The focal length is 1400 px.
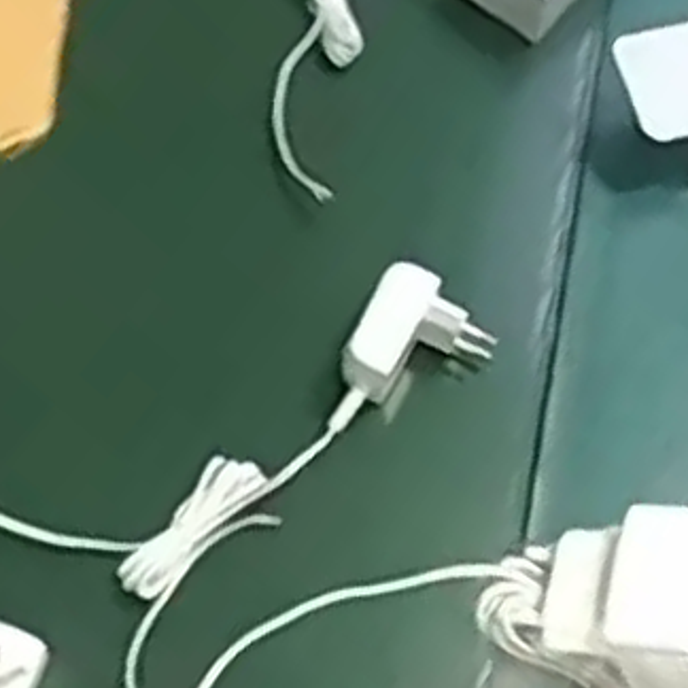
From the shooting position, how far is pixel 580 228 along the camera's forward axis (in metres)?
0.715

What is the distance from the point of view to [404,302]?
64.8 centimetres

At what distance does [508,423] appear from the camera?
70.5 cm

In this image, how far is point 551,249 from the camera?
71.5 cm

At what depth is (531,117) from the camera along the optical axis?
29.84 inches

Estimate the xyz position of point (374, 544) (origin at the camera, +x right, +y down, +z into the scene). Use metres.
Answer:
(0.016, 0.103, 0.715)

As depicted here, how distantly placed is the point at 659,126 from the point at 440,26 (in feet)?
0.471

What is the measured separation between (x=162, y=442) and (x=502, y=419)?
0.186 meters

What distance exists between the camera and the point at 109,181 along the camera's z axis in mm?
735

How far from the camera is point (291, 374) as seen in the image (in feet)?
2.416

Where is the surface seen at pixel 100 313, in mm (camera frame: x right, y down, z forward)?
(-128, -16, 755)

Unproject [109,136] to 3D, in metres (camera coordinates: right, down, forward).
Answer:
(-0.119, -0.106, 0.727)

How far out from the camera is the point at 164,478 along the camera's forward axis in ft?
2.494

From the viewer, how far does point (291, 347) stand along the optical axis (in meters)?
0.734
